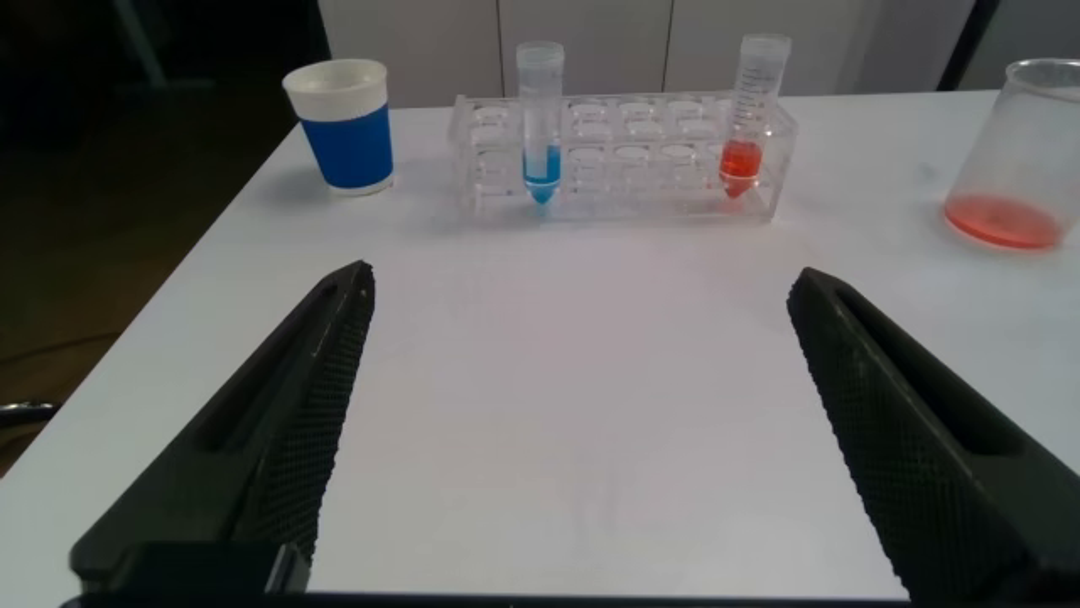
**Which side of centre, left or right, is the only one the blue paper cup is present in? Format: JSON**
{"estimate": "left"}

**Tearing strips off a print of this image starting at its bottom, which of the emptied test tube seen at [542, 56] or the blue paper cup is torn away first? Format: JSON**
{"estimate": "the blue paper cup"}

**After turning the picture upside down, would the emptied test tube end up nearer the bottom edge than the blue paper cup? Format: JSON**
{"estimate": "yes"}

**After a horizontal flip of the picture, would the emptied test tube sit further to the left or right than the blue paper cup? Format: JSON**
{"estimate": "left"}

